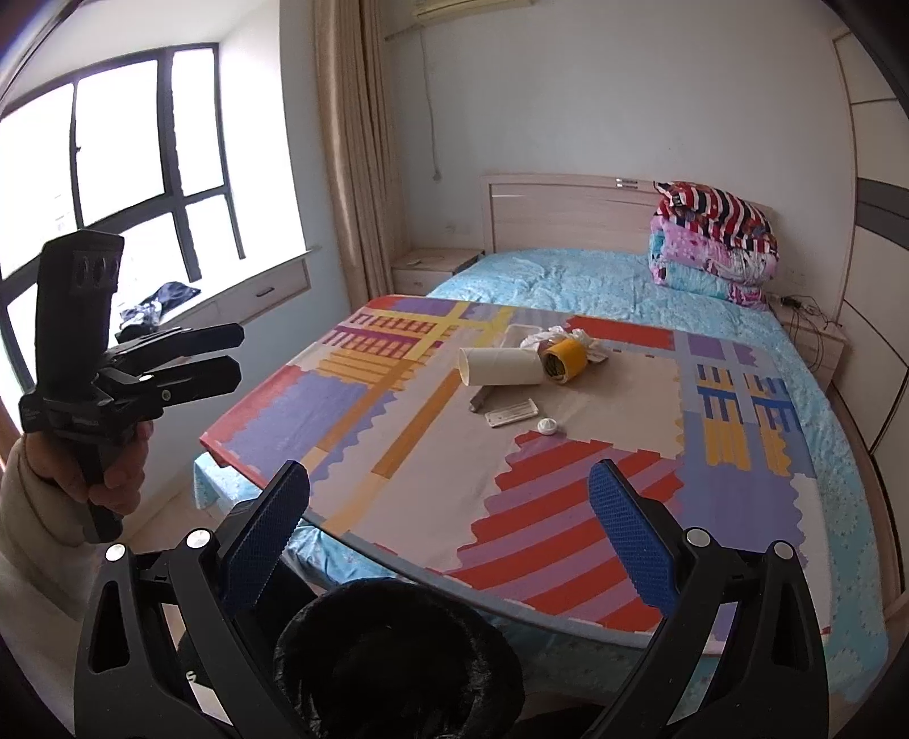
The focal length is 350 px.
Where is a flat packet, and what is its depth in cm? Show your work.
Position in the image: (511, 412)
Endpoints: (487, 422), (536, 406)
Span in the image = sqrt((536 - 487)^2 + (422 - 406)^2) = 52 px
Actual span: about 6.1 cm
Depth = focal length * actual span / span in the image = 350 * 6.1 / 52 = 41.1 cm
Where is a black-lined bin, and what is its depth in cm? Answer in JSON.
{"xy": [391, 654], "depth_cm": 37.1}
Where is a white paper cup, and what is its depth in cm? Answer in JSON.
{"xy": [500, 366], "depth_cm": 41.2}
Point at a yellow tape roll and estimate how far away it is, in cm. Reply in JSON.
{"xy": [562, 358], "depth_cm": 40.4}
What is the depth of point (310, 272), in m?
1.74
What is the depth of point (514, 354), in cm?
42.7
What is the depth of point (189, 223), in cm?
155.2
